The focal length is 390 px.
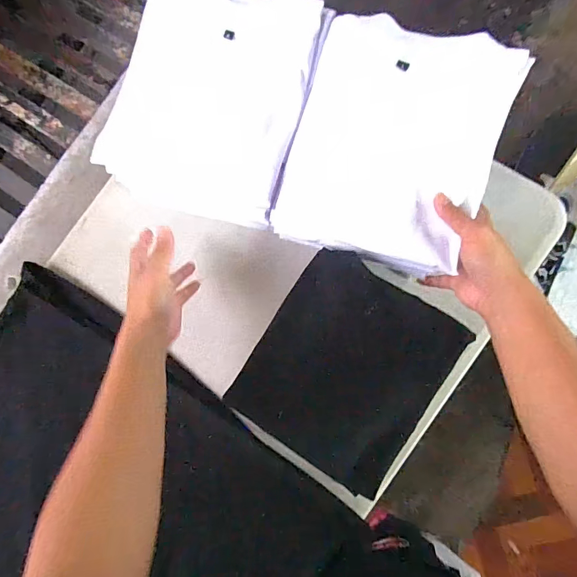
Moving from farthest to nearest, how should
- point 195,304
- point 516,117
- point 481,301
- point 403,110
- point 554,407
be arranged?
point 516,117, point 195,304, point 403,110, point 481,301, point 554,407

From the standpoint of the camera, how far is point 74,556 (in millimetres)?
285

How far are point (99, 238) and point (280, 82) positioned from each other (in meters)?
0.350

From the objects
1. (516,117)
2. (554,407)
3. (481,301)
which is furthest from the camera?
(516,117)

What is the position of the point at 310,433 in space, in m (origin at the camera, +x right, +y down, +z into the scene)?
(0.029, 0.191, 0.507)

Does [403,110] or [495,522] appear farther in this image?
[495,522]

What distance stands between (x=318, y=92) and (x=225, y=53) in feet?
0.417

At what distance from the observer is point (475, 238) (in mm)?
408

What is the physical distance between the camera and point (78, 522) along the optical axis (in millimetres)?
300

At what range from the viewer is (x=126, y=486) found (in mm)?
329

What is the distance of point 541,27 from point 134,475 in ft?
6.292

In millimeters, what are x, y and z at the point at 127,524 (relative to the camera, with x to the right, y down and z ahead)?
(-134, 195, 311)

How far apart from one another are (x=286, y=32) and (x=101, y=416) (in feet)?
1.572

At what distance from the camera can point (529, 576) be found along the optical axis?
1.101m

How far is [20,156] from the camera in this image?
1664 mm

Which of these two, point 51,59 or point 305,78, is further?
point 51,59

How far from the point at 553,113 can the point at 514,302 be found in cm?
144.5

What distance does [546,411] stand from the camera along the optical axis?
35.8 cm

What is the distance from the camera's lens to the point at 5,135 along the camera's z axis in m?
1.666

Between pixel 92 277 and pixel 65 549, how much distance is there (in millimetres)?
415

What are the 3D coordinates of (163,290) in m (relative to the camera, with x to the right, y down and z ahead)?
(-0.136, 0.003, 0.420)

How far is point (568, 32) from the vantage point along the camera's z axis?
1.507 m

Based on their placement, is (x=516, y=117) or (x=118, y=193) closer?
(x=118, y=193)
